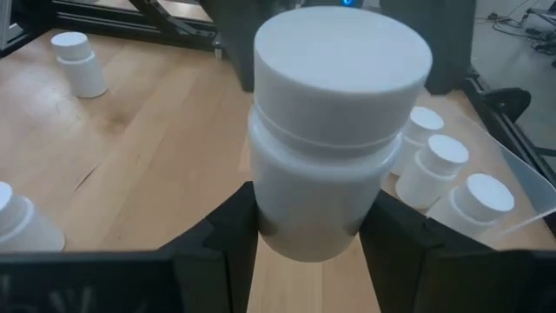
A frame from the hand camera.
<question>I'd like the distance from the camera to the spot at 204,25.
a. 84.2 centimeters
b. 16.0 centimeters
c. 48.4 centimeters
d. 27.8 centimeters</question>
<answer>c.</answer>
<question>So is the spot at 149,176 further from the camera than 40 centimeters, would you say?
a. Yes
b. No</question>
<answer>b.</answer>
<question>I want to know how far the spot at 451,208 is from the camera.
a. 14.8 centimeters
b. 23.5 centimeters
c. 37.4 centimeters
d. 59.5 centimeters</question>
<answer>b.</answer>
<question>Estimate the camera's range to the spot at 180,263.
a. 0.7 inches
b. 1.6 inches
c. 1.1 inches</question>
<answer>b.</answer>
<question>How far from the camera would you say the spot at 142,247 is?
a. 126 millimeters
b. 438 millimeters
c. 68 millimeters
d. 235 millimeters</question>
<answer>d.</answer>
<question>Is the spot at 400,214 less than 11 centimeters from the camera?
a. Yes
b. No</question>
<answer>a.</answer>
